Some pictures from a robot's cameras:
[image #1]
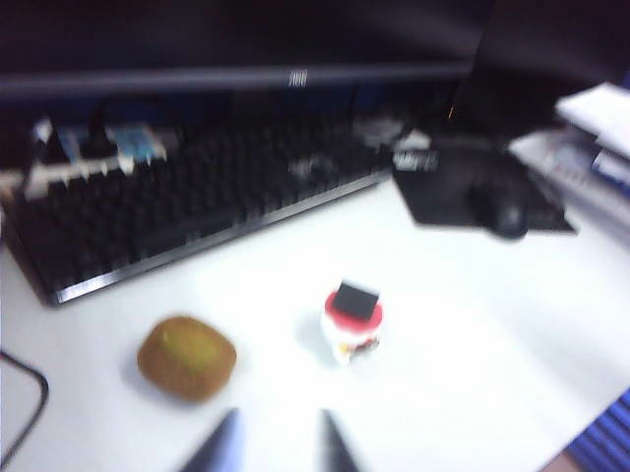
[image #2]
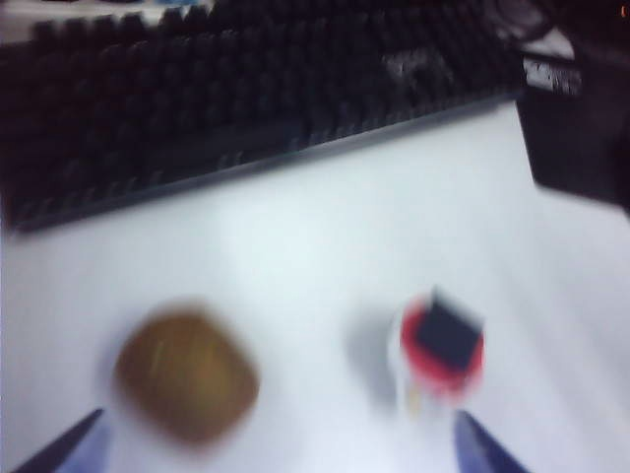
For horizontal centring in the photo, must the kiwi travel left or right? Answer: right
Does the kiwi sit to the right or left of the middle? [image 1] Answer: left
